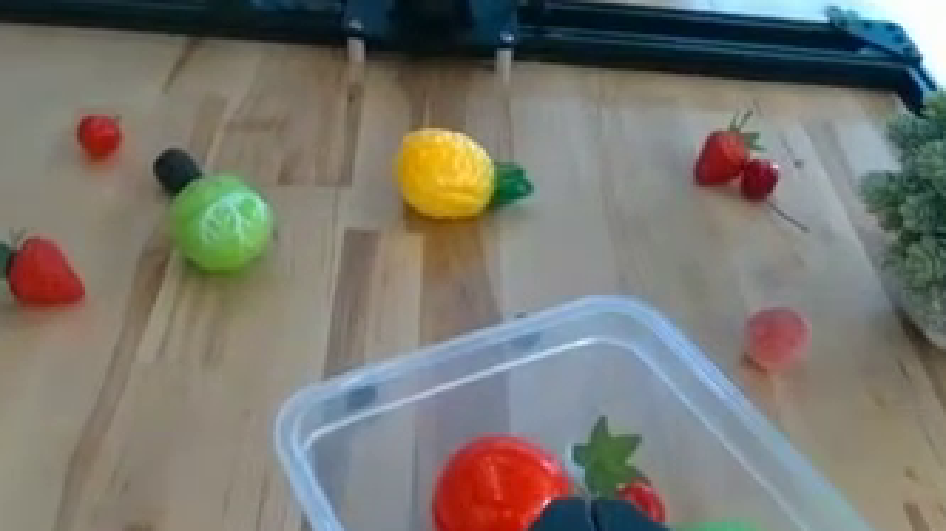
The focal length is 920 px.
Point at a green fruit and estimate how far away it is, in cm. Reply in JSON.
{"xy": [220, 217], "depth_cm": 46.0}
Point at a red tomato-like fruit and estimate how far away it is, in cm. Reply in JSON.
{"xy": [504, 478], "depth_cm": 35.2}
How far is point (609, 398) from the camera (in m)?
0.450
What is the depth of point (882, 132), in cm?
68.9
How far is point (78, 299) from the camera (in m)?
0.456
